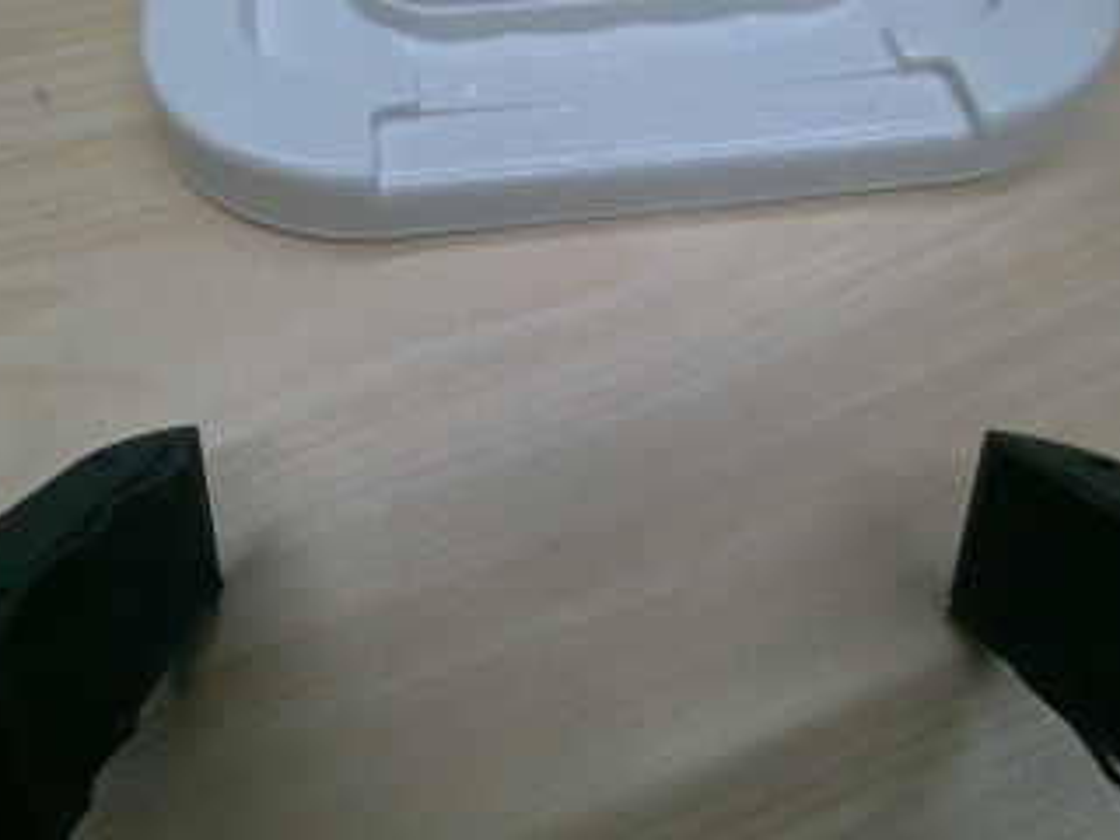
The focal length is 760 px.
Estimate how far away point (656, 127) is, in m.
0.12
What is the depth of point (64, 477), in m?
0.07
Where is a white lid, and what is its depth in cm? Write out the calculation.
Pixel: (376, 117)
Edges: (162, 119), (1072, 119)
Size in the image = 1072 - 162 = 910 px
Actual size ≈ 14.5 cm
Depth = focal length · actual size / size in the image = 760 · 14.5 / 910 = 12.1 cm
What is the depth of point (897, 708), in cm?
9.0
